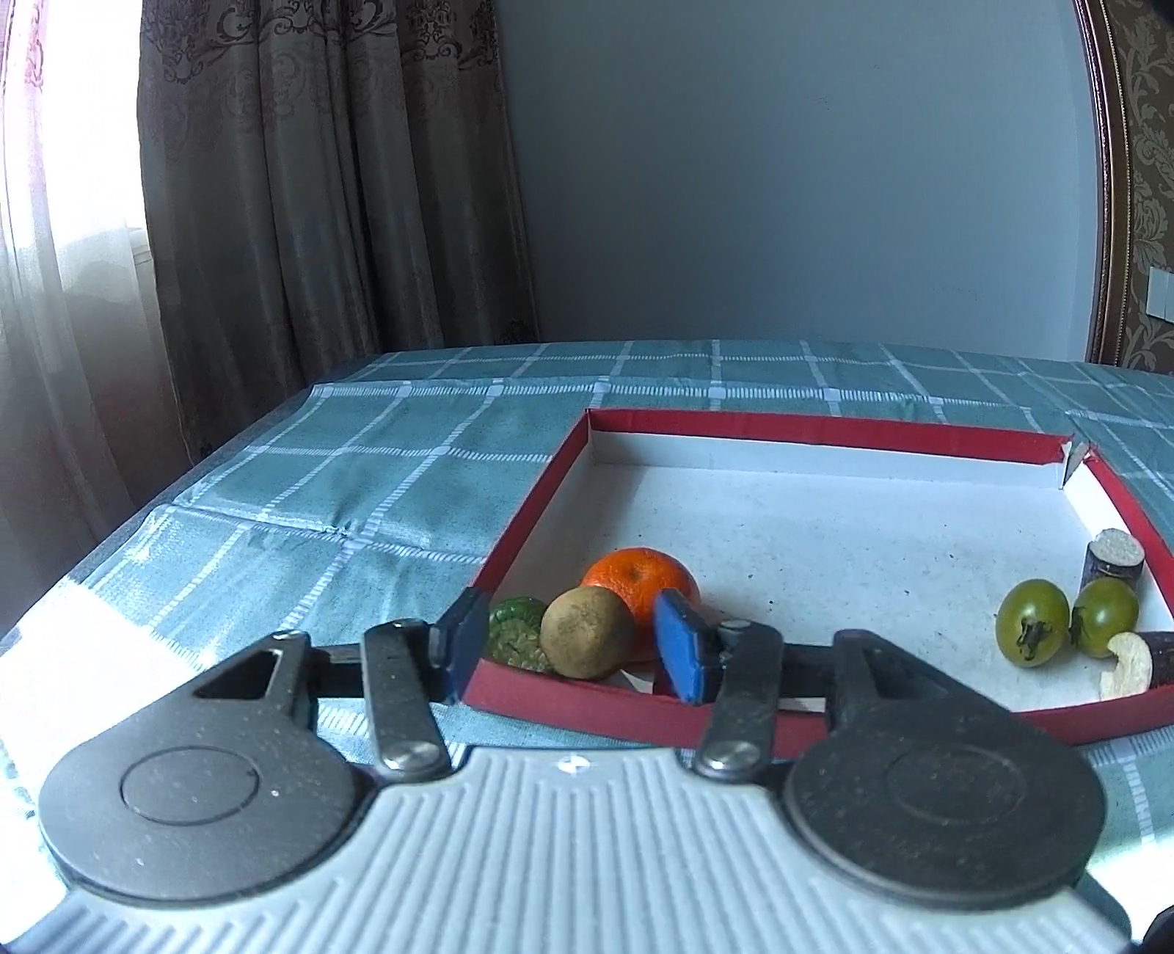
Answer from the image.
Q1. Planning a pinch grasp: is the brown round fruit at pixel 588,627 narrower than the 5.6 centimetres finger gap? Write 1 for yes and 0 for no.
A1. 1

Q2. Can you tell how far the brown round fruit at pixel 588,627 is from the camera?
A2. Close to 15.2 centimetres.

